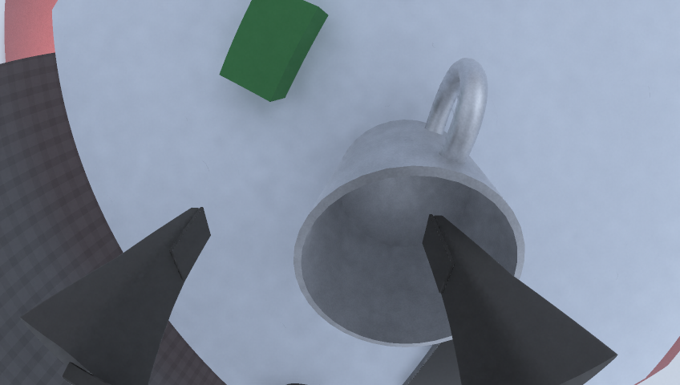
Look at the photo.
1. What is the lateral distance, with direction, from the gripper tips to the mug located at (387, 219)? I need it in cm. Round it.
4 to the right
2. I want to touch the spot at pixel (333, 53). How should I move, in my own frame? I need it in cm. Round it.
1 to the right, 7 up and 7 forward
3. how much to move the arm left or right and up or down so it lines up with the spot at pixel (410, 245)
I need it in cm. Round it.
6 to the right and 5 down
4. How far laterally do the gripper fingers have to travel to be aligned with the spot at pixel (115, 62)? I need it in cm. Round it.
19 to the left
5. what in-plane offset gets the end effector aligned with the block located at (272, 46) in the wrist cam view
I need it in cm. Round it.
2 to the left and 7 up
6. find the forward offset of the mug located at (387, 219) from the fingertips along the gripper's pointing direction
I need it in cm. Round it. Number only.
5
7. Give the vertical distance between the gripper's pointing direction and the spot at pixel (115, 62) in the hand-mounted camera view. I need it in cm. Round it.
9 up
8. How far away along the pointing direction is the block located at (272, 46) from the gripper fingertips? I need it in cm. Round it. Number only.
5
